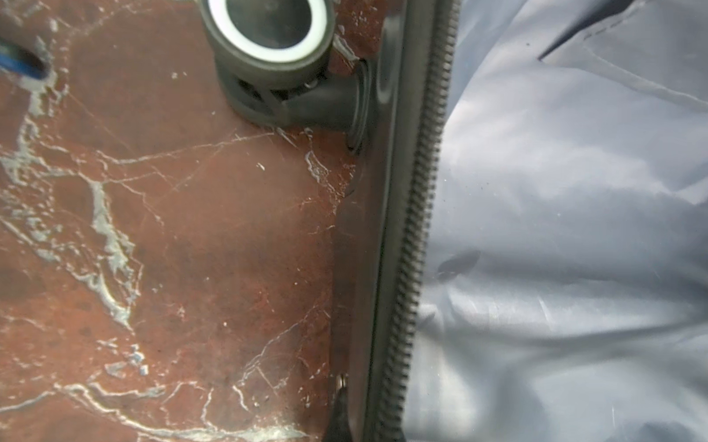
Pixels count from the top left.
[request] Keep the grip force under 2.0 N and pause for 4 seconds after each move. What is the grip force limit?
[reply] The grip force must stay under 2.0 N.
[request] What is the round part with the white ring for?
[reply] Rolling along the floor
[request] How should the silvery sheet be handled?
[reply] Move it gently so it doesn't snag or tear.
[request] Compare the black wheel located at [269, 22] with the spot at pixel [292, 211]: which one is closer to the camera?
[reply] Closer: the black wheel located at [269, 22]
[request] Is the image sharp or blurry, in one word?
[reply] Blurry
